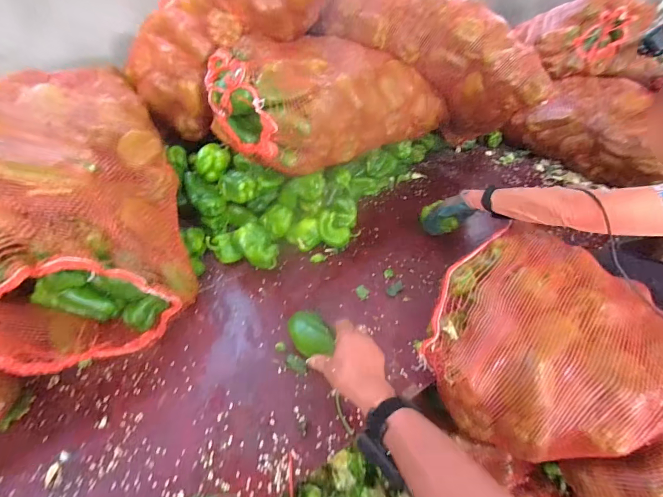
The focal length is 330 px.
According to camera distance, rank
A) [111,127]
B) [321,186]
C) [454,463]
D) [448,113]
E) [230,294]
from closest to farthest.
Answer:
[454,463] → [111,127] → [230,294] → [321,186] → [448,113]

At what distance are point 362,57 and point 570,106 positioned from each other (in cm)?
87.6

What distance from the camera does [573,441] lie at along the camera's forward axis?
524mm

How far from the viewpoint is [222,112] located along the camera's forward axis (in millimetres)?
800

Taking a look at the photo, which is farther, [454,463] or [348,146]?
[348,146]

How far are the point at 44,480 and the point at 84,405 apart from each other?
0.116 meters

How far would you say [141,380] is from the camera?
0.629m

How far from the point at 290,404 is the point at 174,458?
0.197 metres

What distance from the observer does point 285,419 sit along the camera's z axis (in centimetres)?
58.1

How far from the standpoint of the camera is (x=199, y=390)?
617mm

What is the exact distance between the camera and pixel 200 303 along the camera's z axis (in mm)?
773

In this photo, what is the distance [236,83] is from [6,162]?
44.2 cm

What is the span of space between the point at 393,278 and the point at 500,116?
664mm

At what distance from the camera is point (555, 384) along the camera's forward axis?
1.773ft

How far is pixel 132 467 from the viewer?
0.519m

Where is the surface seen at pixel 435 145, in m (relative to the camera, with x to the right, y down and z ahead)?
(0.430, -0.425, 1.369)

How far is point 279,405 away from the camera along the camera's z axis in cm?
60.0

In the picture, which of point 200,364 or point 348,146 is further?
point 348,146

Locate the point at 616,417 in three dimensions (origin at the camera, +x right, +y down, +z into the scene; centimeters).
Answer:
(43.8, 25.9, 51.1)

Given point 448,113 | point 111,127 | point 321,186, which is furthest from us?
point 448,113

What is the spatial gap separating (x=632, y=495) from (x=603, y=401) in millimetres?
138

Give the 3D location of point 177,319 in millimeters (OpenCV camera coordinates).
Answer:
(-336, 154, 724)

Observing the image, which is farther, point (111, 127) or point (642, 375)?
point (111, 127)
